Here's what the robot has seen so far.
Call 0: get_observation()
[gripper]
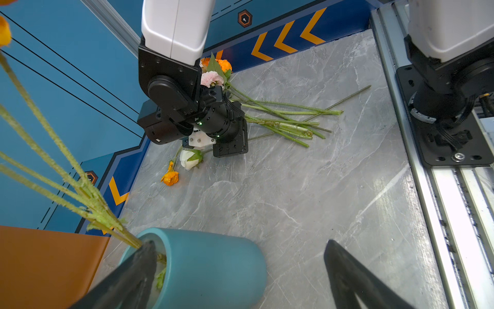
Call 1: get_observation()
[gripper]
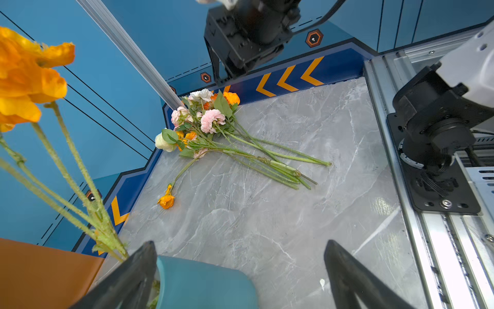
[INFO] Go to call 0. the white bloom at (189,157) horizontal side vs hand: Left.
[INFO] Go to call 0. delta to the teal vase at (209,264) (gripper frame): 3 cm left, 9 cm down, 5 cm forward.
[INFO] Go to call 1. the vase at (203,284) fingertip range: 14 cm.
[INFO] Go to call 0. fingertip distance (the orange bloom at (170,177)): 43 cm.
